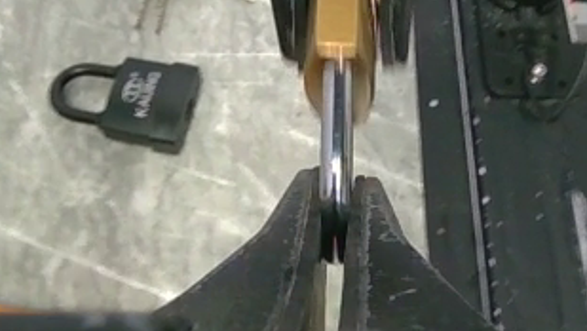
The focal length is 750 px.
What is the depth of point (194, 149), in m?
0.469
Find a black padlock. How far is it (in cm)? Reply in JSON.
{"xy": [152, 99], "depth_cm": 45.1}
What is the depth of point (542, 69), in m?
0.530
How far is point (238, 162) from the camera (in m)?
0.469
